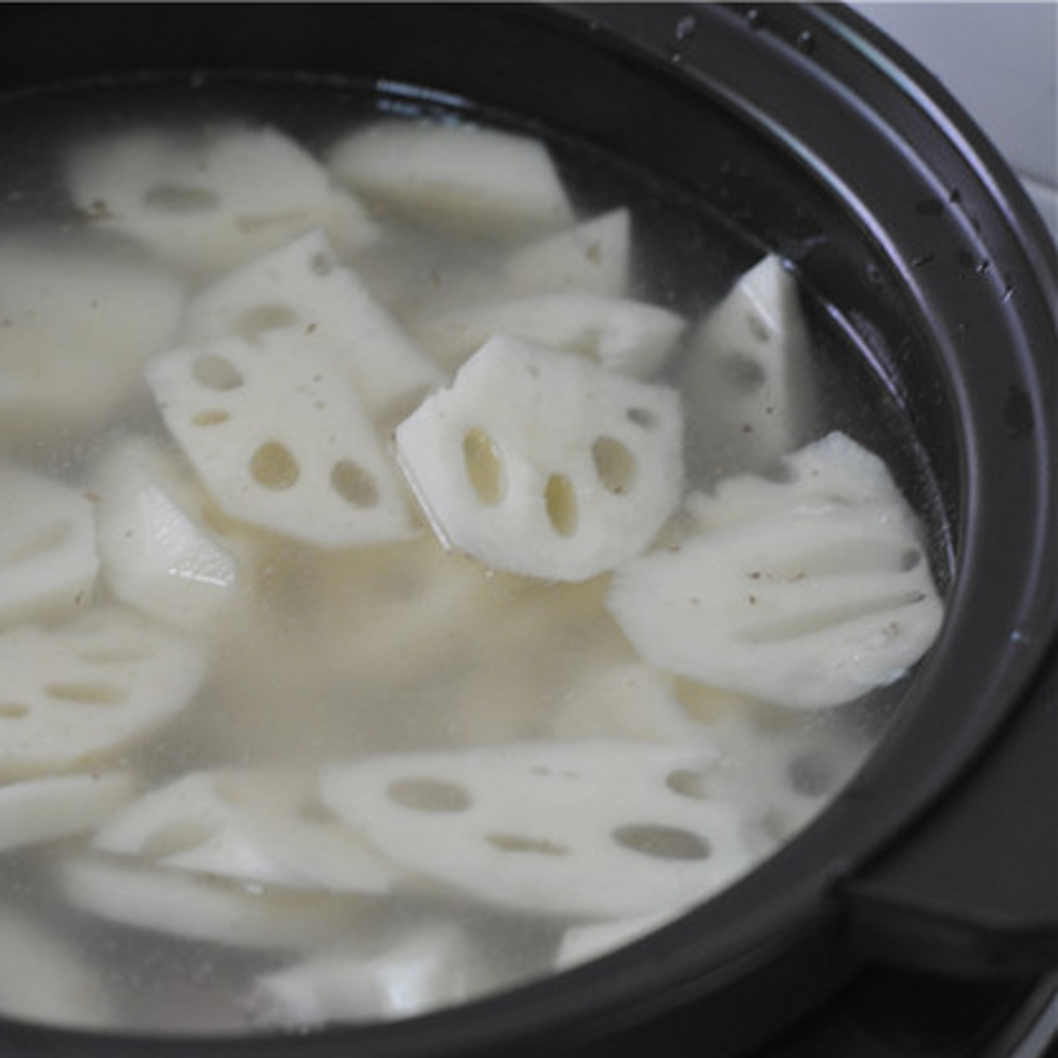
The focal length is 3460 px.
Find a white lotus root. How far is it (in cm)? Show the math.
Pixel: (547, 821)
Edges: (325, 801), (750, 851)
Size in pixels = √((750 - 325)² + (851 - 801)²) = 428 px
Physical size ≈ 6.3 cm
Distance = focal length × physical size / size in pixels = 3460 × 6.3 / 428 = 50.9 cm
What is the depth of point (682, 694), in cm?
53.1
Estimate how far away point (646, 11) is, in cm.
60.5
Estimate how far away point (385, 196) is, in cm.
62.4
